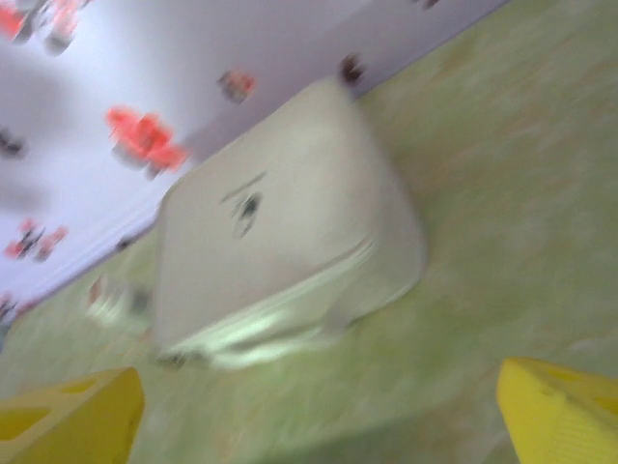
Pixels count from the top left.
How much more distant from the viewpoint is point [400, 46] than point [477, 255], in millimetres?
Behind point [477, 255], at a greater camera distance, sits point [400, 46], by 164 mm.
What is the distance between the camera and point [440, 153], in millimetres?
The z-distance from the camera to point [440, 153] is 379 mm.
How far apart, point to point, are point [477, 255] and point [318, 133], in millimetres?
distance from point [477, 255] to point [318, 133] is roughly 176 mm
